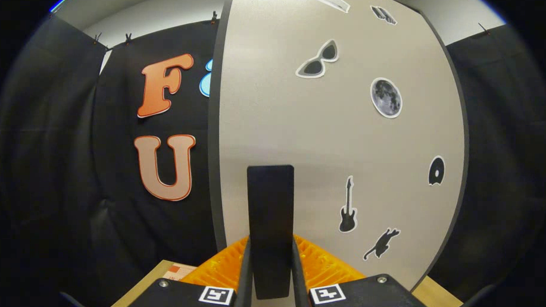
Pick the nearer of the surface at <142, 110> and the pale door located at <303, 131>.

pale door located at <303, 131>

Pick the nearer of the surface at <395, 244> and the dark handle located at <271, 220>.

dark handle located at <271, 220>

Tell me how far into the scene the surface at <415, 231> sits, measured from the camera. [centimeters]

17.0

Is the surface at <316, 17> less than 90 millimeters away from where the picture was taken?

Nope

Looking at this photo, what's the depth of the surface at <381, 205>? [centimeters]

16.7

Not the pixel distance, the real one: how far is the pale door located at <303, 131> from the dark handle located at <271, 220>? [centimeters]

8.4

